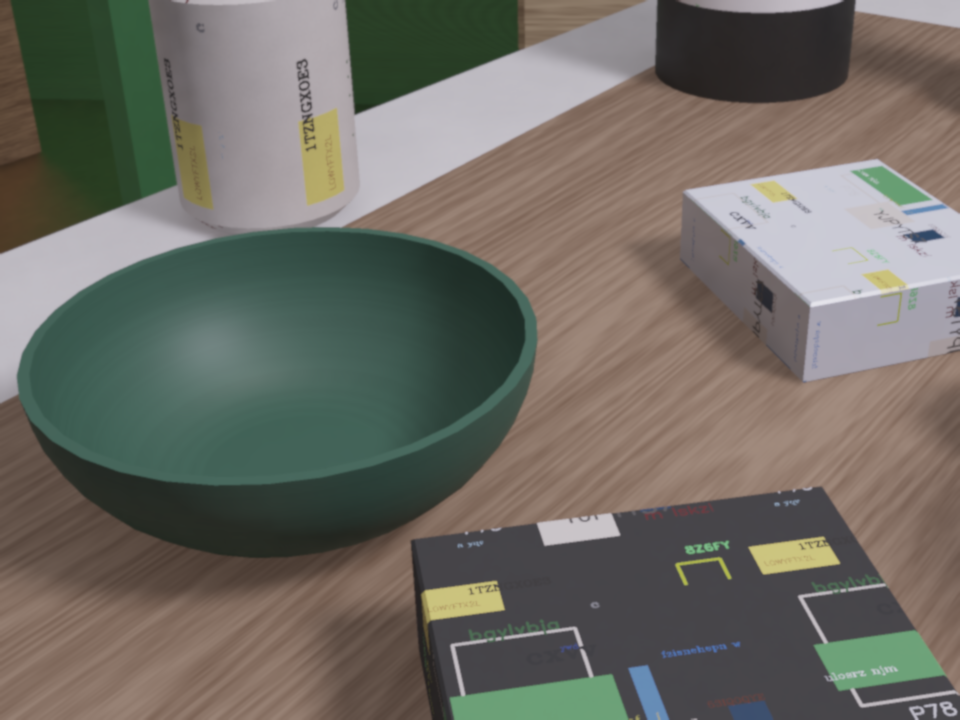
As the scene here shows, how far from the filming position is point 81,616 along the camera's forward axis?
0.33 metres

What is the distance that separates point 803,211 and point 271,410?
181mm

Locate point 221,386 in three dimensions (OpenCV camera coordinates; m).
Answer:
(-0.074, 0.008, 0.395)

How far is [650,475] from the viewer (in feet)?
1.20

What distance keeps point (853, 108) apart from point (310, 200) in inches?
9.69

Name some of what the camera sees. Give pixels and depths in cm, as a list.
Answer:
- box [831, 265]: 40.9 cm

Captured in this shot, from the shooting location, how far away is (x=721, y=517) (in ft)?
0.97

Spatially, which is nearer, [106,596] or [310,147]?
[106,596]

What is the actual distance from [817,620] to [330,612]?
115 millimetres

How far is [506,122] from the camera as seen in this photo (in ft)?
1.95

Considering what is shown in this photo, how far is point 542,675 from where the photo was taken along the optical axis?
0.26m

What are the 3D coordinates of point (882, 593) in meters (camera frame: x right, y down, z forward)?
(0.079, 0.046, 0.274)

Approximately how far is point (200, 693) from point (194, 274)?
13.7 centimetres

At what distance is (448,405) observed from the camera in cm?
37.9

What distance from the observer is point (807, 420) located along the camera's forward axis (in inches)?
15.20

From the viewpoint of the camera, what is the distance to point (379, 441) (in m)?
0.38

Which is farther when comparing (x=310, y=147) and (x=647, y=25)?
(x=647, y=25)

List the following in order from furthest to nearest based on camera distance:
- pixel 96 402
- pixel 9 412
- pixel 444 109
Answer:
pixel 444 109, pixel 9 412, pixel 96 402
